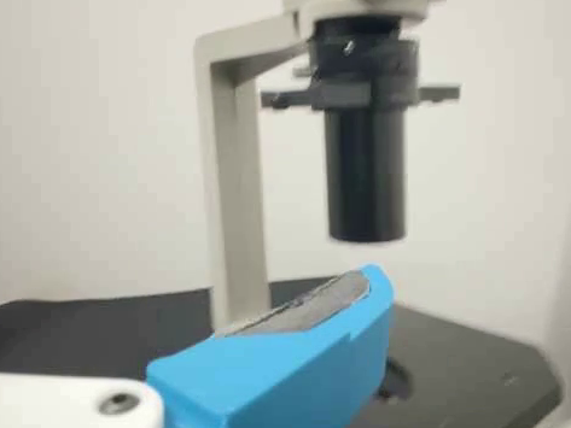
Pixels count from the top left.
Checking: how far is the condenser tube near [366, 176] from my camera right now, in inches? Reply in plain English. Along the camera's viewing axis, the condenser tube near [366, 176] is 10.6 inches out.
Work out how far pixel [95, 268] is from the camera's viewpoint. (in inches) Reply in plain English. In camera coordinates, pixel [95, 268] has a depth of 50.0 inches.
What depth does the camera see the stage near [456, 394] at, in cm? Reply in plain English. The stage near [456, 394] lies at roughly 26.4 centimetres from the camera.
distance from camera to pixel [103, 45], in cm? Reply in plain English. Pixel [103, 45] has a depth from the camera of 114.9 centimetres.
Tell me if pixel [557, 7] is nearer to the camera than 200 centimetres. Yes
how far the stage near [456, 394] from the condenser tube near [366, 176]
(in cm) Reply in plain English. The 3D distance between the stage near [456, 394] and the condenser tube near [366, 176] comes to 12.0 centimetres.
